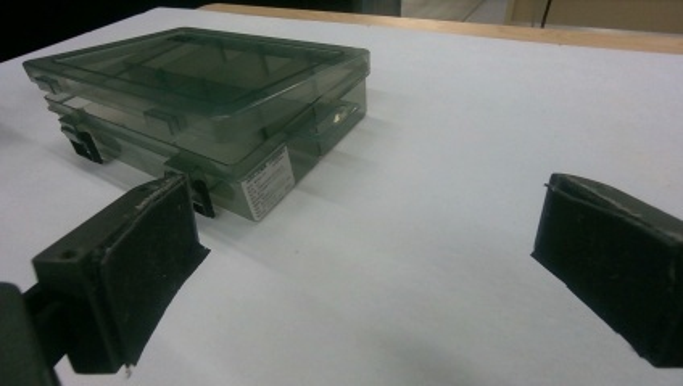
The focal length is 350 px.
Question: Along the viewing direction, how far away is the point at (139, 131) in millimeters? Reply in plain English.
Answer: About 198 millimetres.

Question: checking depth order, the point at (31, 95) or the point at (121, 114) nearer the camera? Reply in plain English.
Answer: The point at (121, 114) is closer.

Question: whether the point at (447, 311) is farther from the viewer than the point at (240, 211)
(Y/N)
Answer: N

